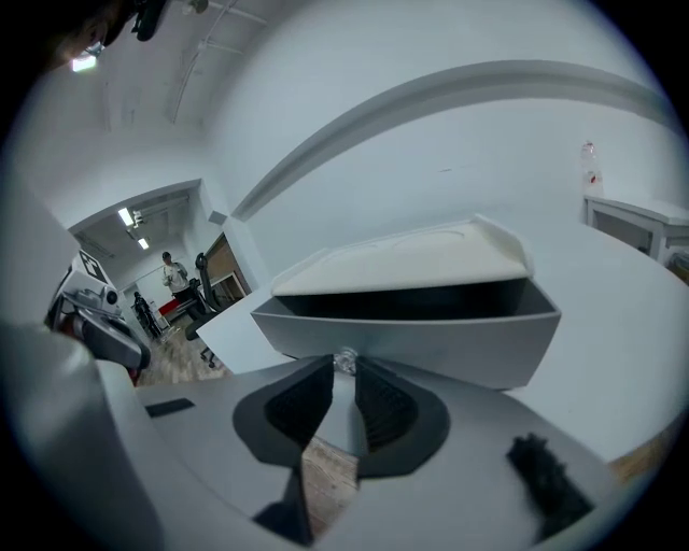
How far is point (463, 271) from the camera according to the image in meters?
0.087

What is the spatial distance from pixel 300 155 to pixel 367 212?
690 millimetres

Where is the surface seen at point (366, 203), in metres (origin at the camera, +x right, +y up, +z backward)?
(0.143, 0.478, -1.044)

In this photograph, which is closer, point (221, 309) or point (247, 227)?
point (221, 309)

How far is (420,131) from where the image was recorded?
0.679 m

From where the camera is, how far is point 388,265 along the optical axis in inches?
5.55

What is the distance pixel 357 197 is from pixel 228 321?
102.7cm

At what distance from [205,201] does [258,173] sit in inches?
45.98

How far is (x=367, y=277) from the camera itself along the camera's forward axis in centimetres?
13.1

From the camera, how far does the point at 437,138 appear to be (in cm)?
65.5

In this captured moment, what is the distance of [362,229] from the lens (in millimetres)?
1151

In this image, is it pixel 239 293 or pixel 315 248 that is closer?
pixel 315 248

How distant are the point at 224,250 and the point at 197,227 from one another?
1.212 meters

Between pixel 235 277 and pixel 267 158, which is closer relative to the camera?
pixel 267 158

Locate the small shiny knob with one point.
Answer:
(345,361)

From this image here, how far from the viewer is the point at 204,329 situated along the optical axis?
0.337m

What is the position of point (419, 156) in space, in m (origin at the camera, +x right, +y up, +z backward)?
(0.416, 0.665, -0.751)

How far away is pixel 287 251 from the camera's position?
169.6cm
